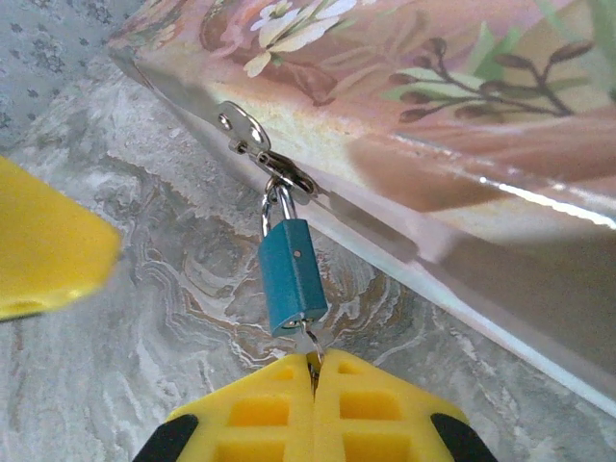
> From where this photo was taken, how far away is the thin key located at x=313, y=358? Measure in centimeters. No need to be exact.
The range from the camera to the thin key located at x=313, y=358 is 9 centimeters.
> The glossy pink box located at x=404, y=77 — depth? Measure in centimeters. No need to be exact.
The range from the camera to the glossy pink box located at x=404, y=77 is 6 centimeters.
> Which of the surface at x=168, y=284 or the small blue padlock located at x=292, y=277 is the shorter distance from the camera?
Depth-wise, of the surface at x=168, y=284 and the small blue padlock located at x=292, y=277, the nearer is the small blue padlock located at x=292, y=277.
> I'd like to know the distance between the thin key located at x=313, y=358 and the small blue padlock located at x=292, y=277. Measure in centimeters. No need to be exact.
A string stretched from the thin key located at x=313, y=358 to the small blue padlock located at x=292, y=277 would measure 2 centimeters.
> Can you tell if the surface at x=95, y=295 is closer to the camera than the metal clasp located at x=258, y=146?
nope
